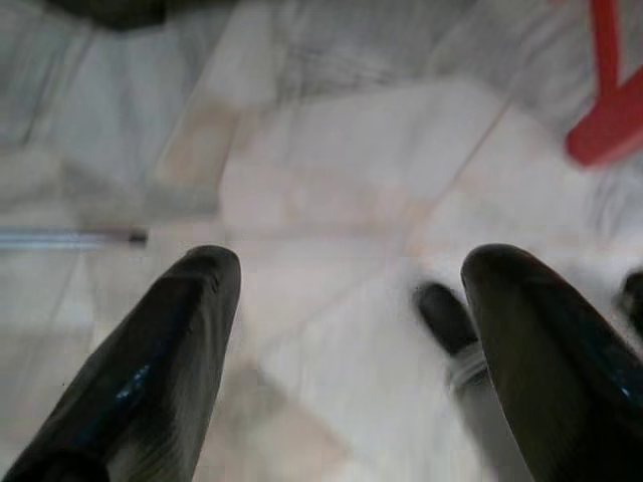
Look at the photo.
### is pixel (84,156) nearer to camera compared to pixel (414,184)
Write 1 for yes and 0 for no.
0

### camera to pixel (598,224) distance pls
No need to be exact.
0.62 m.

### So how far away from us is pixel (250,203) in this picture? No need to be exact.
0.73 m.

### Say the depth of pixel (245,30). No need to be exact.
0.79 m.

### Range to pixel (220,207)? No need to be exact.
0.74 m.

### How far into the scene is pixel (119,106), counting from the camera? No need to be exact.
0.84 m.

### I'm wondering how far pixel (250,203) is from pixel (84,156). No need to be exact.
0.40 m.

